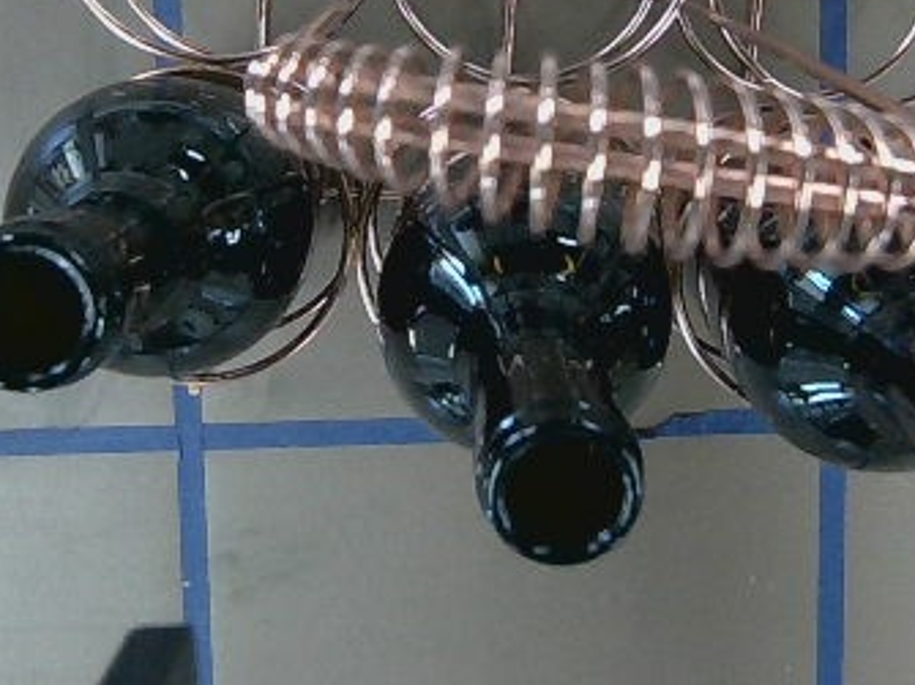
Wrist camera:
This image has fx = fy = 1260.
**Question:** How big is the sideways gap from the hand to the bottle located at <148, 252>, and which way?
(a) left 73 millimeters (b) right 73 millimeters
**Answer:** a

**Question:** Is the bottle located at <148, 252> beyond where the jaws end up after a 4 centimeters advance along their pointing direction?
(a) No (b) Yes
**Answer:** b

